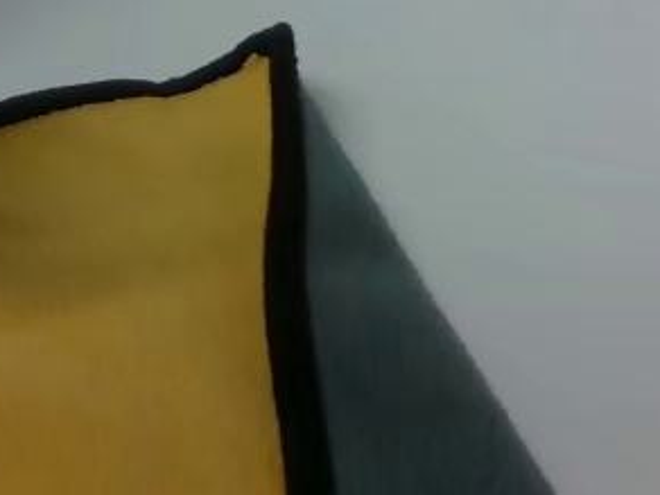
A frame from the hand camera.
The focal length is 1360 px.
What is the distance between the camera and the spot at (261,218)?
Approximately 33.6 centimetres

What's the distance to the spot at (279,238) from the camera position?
Approximately 32.8 centimetres

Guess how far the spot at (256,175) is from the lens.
Approximately 35.3 centimetres

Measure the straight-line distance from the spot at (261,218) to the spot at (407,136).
Approximately 6.3 centimetres

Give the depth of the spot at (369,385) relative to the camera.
Approximately 28.4 centimetres

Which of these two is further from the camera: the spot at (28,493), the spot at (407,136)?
The spot at (407,136)

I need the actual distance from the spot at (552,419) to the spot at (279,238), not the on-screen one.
Approximately 8.2 centimetres

